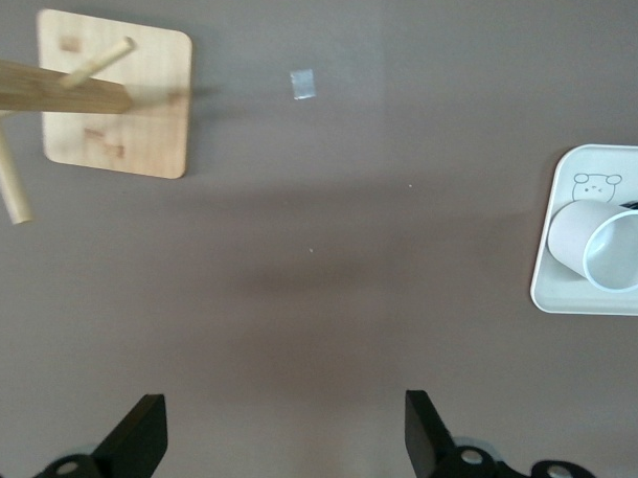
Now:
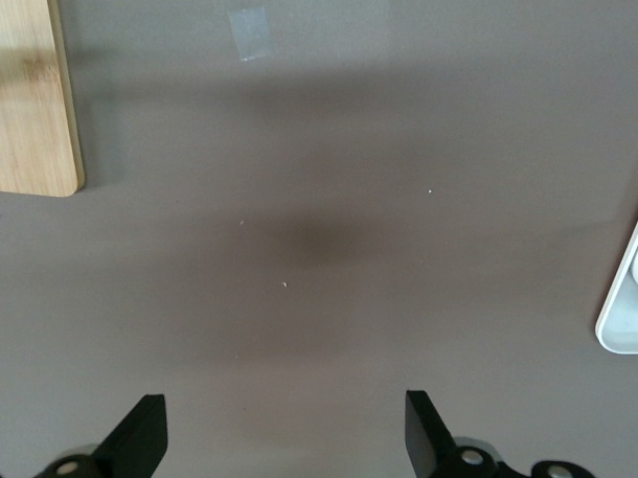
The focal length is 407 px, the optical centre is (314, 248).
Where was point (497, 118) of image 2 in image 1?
[450, 139]
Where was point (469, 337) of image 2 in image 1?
[441, 298]
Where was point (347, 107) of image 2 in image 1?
[358, 129]
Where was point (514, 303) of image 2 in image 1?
[471, 271]
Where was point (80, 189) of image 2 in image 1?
[183, 175]
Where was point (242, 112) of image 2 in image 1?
[293, 130]
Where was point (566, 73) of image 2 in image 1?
[490, 114]
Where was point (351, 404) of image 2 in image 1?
[355, 355]
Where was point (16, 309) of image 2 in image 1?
[118, 263]
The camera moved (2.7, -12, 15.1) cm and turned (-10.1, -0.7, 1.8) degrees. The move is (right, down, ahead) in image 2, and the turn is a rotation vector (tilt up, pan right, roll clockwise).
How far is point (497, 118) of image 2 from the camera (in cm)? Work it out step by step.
In image 1: (450, 139)
Lens distortion: small
Without the rotation = (450, 139) rotated by (10.1, 0.7, -1.8) degrees = (460, 52)
Disparity in y = 52 - 118 = -66 px
Pixels from centre = 52 - 248 = -196 px
Depth = (focal length · move down - pixels from centre · move ahead) / disparity = (407 · (-12) - (-196) · 15.1) / (-66) = (-4884 - (-2959.6)) / (-66) = -1924.4 / (-66) = 29.2 cm
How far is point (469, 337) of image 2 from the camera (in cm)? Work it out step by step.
In image 1: (441, 298)
Lens distortion: small
Without the rotation = (441, 298) rotated by (10.1, 0.7, -1.8) degrees = (446, 222)
Disparity in y = 222 - 337 = -115 px
Pixels from centre = 222 - 248 = -26 px
Depth = (focal length · move down - pixels from centre · move ahead) / disparity = (407 · (-12) - (-26) · 15.1) / (-115) = (-4884 - (-392.6)) / (-115) = -4491.4 / (-115) = 39.1 cm
